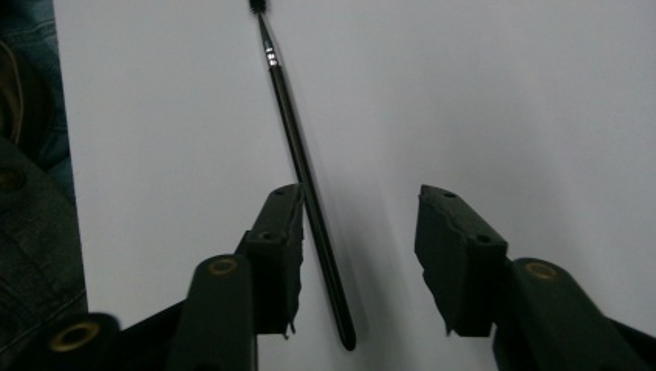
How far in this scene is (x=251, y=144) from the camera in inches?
5.47

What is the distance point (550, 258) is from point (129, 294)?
0.157 meters

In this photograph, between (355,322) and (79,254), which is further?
(79,254)

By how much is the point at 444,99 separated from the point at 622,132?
2.76 inches

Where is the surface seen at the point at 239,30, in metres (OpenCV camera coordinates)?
(-0.041, -0.071, 0.153)

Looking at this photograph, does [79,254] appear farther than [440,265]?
Yes

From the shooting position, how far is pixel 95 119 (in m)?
0.145

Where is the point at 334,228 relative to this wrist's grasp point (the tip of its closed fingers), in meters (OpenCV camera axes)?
(-0.006, 0.010, 0.017)

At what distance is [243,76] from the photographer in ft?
0.482

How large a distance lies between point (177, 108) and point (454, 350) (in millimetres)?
144

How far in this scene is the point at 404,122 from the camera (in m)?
0.138

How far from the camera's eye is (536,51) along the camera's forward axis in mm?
143

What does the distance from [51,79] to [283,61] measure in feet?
0.799

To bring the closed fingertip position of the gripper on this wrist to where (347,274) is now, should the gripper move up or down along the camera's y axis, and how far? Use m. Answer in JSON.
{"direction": "down", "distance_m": 0.026}

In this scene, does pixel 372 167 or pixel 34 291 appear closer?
pixel 372 167

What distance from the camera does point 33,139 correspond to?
248 millimetres

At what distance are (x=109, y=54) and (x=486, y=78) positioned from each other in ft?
0.552

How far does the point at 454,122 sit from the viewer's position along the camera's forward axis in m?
0.137

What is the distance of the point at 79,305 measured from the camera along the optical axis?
0.210m

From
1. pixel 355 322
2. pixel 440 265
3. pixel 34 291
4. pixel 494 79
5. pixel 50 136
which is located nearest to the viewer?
pixel 440 265

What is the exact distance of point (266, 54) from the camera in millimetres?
147

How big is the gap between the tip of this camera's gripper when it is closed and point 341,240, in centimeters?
2.2

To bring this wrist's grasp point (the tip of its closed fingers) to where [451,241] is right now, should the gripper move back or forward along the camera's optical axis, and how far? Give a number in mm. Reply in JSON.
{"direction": "back", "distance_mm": 35}

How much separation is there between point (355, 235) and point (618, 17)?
0.148 m

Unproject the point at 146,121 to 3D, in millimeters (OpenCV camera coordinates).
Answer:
(-78, -28, 144)

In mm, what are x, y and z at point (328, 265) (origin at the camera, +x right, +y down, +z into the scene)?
(0, 29, 124)

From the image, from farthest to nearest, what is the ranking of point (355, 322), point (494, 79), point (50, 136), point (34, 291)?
point (50, 136)
point (34, 291)
point (494, 79)
point (355, 322)
